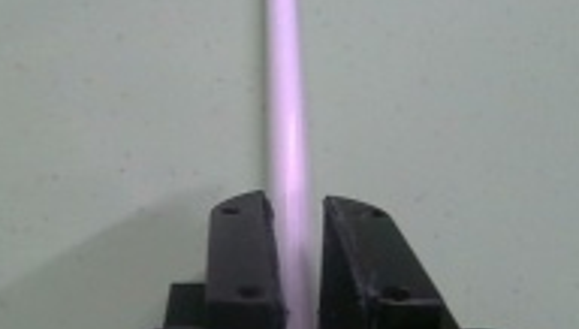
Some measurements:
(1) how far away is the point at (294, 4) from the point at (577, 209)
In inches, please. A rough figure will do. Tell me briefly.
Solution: Measured in 3D, the distance from the point at (577, 209) to the point at (294, 4) is 3 inches.
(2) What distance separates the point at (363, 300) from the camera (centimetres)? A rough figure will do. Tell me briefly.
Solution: The distance between the lens and the point at (363, 300) is 8 centimetres.
